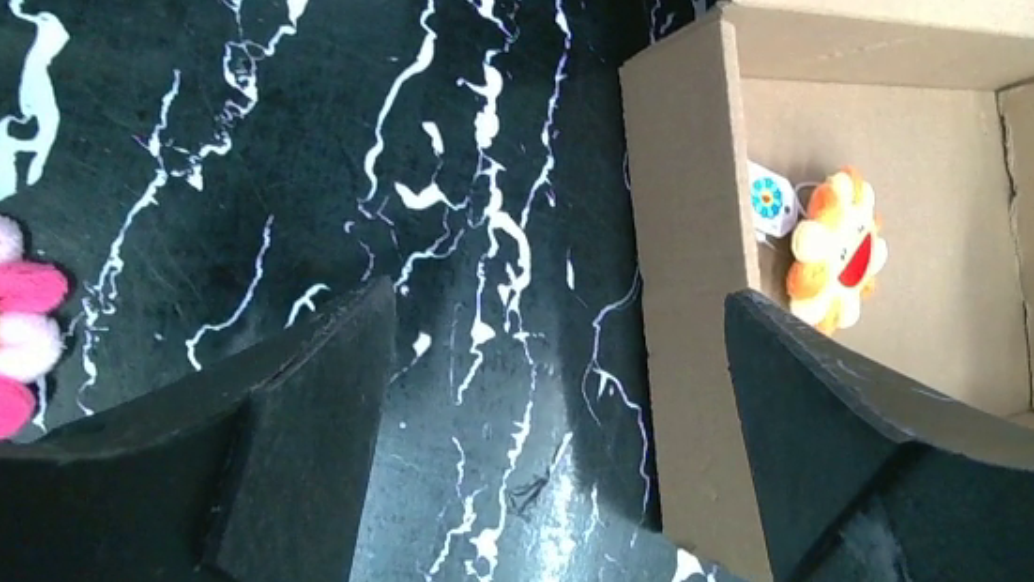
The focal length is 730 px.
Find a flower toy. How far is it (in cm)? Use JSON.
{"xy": [17, 291], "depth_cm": 17.6}
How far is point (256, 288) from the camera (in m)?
0.21
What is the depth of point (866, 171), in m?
0.35
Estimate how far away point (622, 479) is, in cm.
26.9
